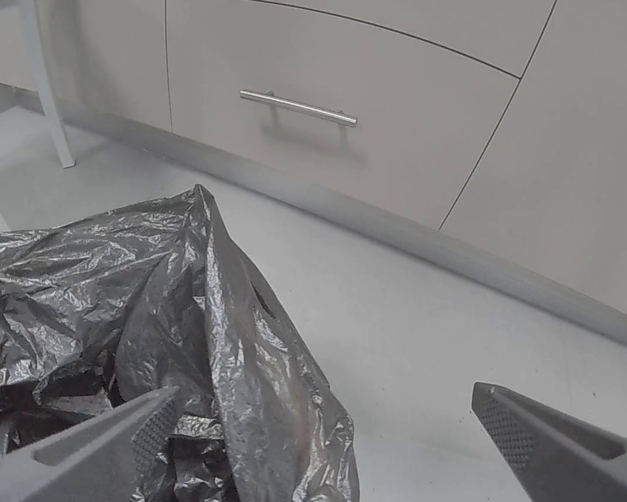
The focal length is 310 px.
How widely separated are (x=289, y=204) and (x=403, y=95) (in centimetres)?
31.3

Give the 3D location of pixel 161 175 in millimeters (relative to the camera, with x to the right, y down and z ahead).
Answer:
(-311, -151, 574)

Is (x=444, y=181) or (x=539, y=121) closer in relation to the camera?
(x=539, y=121)

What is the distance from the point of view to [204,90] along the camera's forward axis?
400mm

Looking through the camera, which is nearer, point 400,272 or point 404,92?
point 404,92

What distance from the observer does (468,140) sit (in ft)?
1.044

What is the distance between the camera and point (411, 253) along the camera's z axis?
1.781ft

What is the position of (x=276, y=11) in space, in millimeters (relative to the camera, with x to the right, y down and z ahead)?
(-44, -276, 294)

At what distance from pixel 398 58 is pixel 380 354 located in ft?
1.203

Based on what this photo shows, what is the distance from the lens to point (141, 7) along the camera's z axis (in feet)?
1.093

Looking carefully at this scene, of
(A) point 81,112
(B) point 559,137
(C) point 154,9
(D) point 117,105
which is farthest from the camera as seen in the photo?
(A) point 81,112

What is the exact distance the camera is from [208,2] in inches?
12.06

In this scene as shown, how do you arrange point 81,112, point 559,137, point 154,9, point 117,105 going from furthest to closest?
point 81,112 → point 117,105 → point 154,9 → point 559,137

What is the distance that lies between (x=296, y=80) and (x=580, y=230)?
422 millimetres

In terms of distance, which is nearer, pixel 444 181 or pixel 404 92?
pixel 404 92

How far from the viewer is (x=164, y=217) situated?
0.116m

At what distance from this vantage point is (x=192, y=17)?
32.8 cm

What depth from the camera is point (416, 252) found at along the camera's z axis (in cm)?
53.4

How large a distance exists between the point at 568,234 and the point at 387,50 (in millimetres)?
333

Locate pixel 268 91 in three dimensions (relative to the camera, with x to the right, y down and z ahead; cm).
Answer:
(-6.1, -20.9, 37.0)

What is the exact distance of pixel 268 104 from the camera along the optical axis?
38.2 centimetres

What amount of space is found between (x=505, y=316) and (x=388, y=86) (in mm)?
428

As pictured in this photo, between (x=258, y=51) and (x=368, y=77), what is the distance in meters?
0.145
